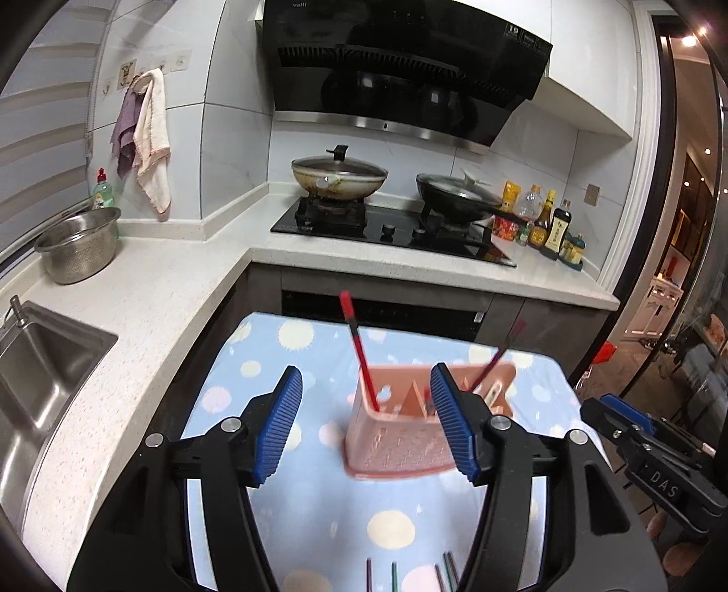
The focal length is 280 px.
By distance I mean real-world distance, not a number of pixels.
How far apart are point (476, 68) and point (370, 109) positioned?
43.6 centimetres

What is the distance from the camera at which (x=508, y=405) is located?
28.7 centimetres

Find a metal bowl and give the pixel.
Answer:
(78, 251)

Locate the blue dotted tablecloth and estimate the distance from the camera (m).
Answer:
[273, 346], 0.447 m

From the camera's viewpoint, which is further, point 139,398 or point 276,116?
point 276,116

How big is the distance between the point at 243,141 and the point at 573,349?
146.1 cm

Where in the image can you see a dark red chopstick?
(498,355)

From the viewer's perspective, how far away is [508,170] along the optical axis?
1.091 m

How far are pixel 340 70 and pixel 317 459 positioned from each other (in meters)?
1.077

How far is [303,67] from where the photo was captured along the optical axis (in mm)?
719

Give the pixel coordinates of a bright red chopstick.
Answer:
(357, 337)

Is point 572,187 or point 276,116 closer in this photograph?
point 276,116

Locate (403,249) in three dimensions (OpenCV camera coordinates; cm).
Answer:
(10.8, -12.8, 76.9)

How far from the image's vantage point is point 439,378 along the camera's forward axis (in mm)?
110

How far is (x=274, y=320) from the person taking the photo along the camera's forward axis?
0.490 meters

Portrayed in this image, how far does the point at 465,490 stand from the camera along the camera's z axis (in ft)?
0.920

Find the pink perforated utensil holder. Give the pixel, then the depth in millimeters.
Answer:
(401,451), 253 millimeters

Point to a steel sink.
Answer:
[41,364]

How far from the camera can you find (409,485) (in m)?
0.286

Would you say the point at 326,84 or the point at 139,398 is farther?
the point at 326,84

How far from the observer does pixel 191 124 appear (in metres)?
0.477

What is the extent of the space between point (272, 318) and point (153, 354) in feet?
0.758

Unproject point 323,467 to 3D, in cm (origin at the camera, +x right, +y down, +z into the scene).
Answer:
(-5.0, 20.9, 29.0)
